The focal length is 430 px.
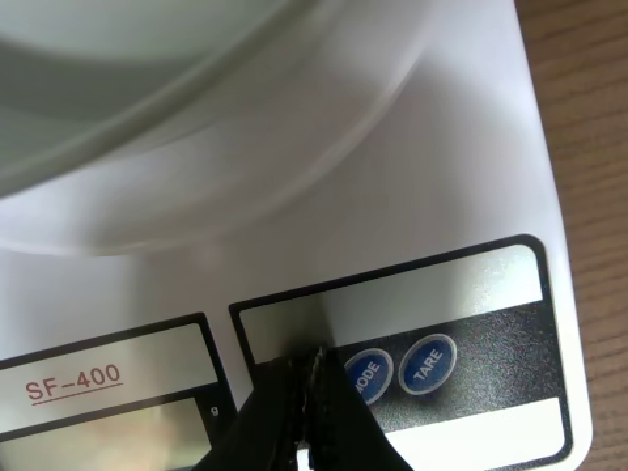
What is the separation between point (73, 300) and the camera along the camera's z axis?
0.092 metres

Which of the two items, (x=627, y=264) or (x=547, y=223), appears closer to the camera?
(x=547, y=223)

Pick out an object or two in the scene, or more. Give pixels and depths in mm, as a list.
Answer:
- scale (410, 172): 89 mm
- blue MODE button (366, 373): 96 mm
- TARE button (425, 364): 95 mm
- grey display (136, 432): 98 mm

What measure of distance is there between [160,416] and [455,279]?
0.074 meters

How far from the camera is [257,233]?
91 mm

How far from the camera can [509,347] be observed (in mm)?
94

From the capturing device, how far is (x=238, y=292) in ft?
0.303

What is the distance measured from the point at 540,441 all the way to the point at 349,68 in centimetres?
9.4

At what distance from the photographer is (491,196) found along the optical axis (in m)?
0.090

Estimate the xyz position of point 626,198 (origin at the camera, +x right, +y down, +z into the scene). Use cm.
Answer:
(8.1, -1.0, 11.0)

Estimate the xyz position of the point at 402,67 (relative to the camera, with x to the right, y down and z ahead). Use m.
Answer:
(0.018, -0.034, 0.087)

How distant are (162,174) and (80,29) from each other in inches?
1.31

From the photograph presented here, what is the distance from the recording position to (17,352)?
0.094m

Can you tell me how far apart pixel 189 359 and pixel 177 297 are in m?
0.014

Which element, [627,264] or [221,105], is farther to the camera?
[627,264]

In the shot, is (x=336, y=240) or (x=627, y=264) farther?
(x=627, y=264)

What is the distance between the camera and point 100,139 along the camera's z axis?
0.283 feet

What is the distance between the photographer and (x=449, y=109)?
0.288 feet
